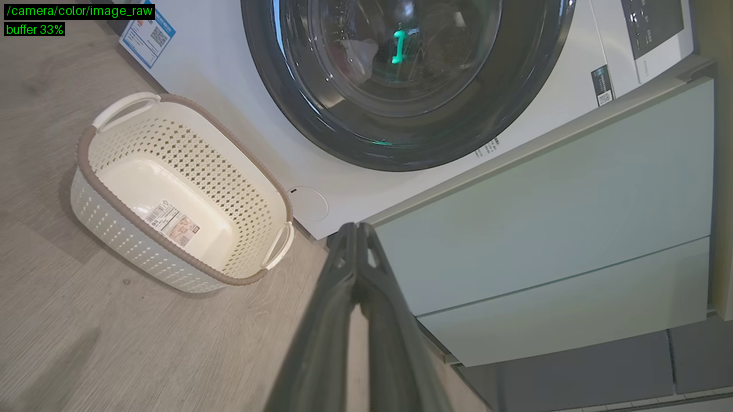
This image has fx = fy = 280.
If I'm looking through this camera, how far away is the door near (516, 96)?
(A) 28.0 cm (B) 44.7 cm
B

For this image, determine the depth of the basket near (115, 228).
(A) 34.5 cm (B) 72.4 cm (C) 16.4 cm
A

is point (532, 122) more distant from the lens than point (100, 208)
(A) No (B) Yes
B

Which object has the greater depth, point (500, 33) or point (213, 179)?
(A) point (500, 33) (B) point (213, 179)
B

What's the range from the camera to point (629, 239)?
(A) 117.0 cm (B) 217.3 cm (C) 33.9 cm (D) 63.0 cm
D

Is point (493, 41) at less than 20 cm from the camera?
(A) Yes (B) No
B

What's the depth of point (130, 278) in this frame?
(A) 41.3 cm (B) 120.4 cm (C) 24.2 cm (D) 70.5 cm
A

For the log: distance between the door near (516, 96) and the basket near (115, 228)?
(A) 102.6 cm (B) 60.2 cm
B

